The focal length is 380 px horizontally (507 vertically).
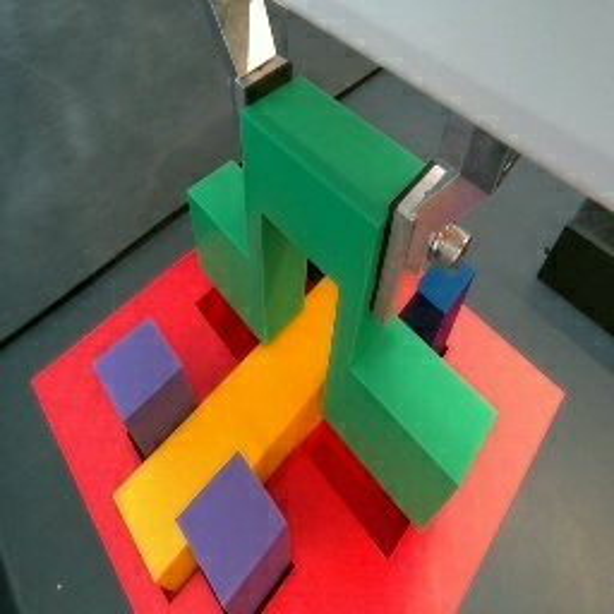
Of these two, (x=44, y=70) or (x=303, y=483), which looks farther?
(x=44, y=70)

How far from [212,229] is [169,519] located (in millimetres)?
106

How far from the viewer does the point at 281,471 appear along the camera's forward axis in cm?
20.3

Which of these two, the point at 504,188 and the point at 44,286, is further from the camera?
the point at 504,188

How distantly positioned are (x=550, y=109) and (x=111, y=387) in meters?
0.168

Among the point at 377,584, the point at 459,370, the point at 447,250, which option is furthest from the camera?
the point at 459,370

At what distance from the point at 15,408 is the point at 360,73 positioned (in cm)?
45.1

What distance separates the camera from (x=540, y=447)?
0.263 m

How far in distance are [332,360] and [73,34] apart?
31.8cm

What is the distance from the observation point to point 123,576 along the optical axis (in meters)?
0.177

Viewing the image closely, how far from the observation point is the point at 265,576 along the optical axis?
0.499 feet

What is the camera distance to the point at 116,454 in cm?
20.5

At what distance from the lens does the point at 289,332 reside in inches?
8.19

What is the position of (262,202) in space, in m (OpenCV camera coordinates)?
(-0.015, -0.032, 0.150)

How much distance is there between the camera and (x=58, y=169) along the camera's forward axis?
0.312 meters

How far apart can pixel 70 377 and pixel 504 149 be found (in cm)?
24.2

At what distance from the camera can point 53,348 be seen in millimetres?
301

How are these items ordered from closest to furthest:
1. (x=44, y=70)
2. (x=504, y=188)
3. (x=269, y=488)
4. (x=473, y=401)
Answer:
(x=473, y=401)
(x=269, y=488)
(x=44, y=70)
(x=504, y=188)

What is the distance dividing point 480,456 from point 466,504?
23 mm

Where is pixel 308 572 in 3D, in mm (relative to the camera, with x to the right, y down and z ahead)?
(4, 95, 180)

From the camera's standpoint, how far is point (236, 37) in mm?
132

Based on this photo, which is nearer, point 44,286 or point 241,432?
point 241,432

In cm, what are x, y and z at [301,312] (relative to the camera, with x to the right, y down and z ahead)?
(0.1, 0.1, 21.4)
